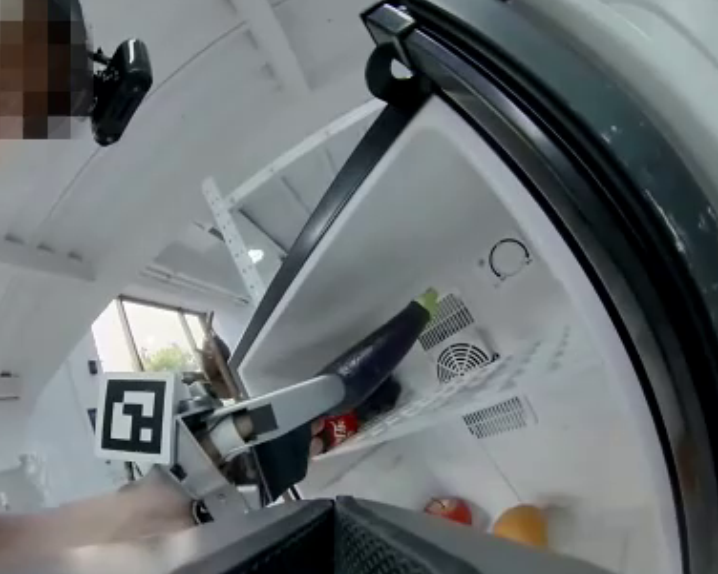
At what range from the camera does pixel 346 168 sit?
7.48 inches

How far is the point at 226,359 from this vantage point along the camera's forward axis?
1.050 m

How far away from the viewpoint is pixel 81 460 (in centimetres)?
191.1

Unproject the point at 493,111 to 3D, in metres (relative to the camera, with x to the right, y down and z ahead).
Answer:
(0.061, -0.082, 0.123)

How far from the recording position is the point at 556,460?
27.7 centimetres

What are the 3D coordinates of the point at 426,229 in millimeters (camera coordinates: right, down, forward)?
(61, -52, 263)

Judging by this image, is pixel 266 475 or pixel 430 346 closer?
pixel 266 475

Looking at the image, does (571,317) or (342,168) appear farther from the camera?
(571,317)

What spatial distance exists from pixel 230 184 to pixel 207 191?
36.36 inches

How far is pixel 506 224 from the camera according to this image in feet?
1.019

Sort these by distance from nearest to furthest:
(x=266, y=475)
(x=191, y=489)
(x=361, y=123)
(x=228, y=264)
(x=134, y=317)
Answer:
1. (x=191, y=489)
2. (x=266, y=475)
3. (x=361, y=123)
4. (x=134, y=317)
5. (x=228, y=264)

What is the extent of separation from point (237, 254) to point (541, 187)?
849 mm

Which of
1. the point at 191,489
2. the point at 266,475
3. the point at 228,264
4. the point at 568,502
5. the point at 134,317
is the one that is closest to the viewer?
the point at 191,489

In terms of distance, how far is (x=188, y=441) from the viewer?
15.1 centimetres

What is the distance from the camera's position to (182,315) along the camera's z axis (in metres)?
5.562

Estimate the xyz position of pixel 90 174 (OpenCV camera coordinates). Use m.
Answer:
(-1.493, -0.742, 1.282)

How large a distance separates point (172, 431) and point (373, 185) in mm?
205

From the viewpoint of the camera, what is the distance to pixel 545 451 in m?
0.288

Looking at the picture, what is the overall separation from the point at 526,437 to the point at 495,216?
269mm

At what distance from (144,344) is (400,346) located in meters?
5.419

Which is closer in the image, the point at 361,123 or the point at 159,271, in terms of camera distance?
the point at 361,123

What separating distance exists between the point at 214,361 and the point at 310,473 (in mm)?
875

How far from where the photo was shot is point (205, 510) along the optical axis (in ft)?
0.498
